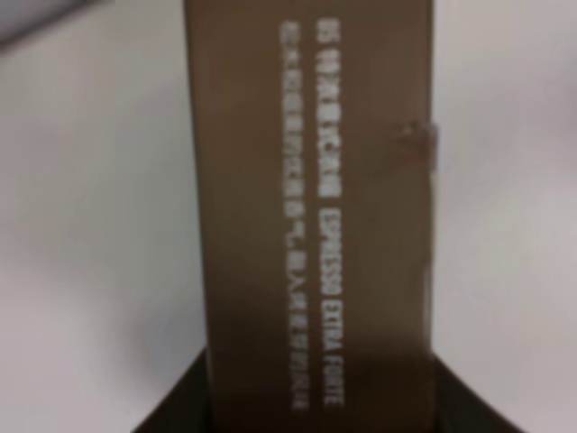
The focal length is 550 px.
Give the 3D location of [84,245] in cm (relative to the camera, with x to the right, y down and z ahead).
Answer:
(-6.2, 0.8, 16.4)

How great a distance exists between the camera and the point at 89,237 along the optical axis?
16.3 cm

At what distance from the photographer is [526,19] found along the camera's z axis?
5.18 inches

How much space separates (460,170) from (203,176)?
0.09 m

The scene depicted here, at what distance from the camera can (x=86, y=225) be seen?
162 mm

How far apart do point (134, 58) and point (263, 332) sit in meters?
0.10

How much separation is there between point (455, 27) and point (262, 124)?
84 millimetres

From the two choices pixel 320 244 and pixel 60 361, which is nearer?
pixel 320 244

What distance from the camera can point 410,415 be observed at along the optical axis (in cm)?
7.9

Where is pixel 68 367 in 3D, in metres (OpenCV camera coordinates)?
(-0.072, 0.047, 0.175)

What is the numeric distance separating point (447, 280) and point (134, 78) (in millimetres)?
101

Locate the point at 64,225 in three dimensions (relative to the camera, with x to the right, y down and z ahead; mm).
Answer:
(-68, 2, 163)

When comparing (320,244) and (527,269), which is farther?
(527,269)

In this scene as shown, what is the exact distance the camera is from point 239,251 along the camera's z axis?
76mm

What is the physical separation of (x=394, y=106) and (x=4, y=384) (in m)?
0.17

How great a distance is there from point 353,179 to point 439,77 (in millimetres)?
79

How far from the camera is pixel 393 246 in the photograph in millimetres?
75

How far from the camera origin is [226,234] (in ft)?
0.25

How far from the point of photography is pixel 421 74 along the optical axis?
7.1cm

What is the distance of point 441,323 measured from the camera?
0.503 ft

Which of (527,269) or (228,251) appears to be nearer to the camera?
(228,251)
